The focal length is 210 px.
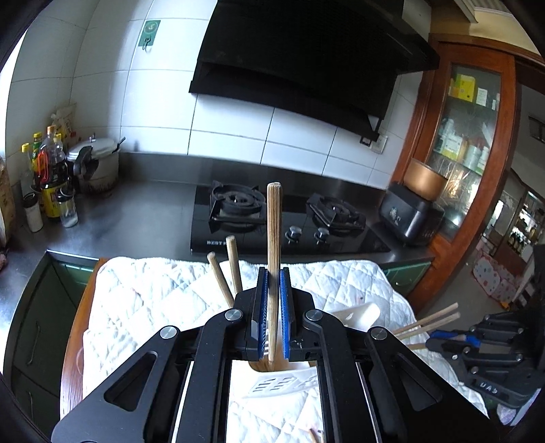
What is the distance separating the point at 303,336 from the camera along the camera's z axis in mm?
69

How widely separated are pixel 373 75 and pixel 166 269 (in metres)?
1.065

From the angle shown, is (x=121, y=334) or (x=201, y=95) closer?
(x=121, y=334)

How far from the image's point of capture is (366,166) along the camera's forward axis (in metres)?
1.078

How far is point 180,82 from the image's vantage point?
2.067 ft

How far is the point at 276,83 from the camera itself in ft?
2.260

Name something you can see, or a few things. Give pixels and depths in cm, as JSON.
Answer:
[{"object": "chopstick", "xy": [273, 259], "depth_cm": 11.2}]

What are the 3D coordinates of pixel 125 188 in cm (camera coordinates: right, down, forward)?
(-57.8, -12.2, 65.4)

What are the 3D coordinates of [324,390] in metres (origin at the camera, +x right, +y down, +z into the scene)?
(0.015, 0.051, 0.046)

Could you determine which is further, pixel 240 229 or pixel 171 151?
pixel 171 151

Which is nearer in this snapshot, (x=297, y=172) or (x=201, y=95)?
(x=201, y=95)

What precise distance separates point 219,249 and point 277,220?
44.9 cm

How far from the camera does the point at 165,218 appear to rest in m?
0.580

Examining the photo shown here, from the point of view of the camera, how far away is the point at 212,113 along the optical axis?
742 millimetres

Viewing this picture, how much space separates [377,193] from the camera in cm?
116.6

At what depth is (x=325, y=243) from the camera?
2.285 feet

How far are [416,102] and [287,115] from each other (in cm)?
86.3

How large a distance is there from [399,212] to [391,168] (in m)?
0.428
